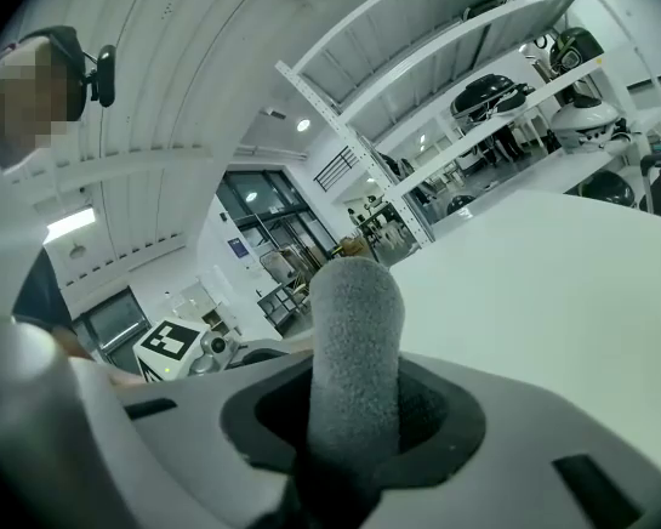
(1) Which lies at a shorter distance from the camera: the folded grey cloth at (352, 353) or the spot at pixel (232, 320)?
[a] the folded grey cloth at (352, 353) [b] the spot at pixel (232, 320)
Solution: [a]
(2) Which lies at a shorter distance from the camera: the spot at pixel (454, 169) or the spot at pixel (372, 159)?
[a] the spot at pixel (454, 169) [b] the spot at pixel (372, 159)
Solution: [b]
(3) Which lies at a shorter distance from the camera: the spot at pixel (340, 98) or the spot at pixel (240, 225)?
[a] the spot at pixel (340, 98) [b] the spot at pixel (240, 225)
Solution: [a]
(4) Which lies at a shorter distance from the camera: the spot at pixel (381, 124) or the spot at pixel (271, 202)?
[a] the spot at pixel (271, 202) [b] the spot at pixel (381, 124)
Solution: [b]
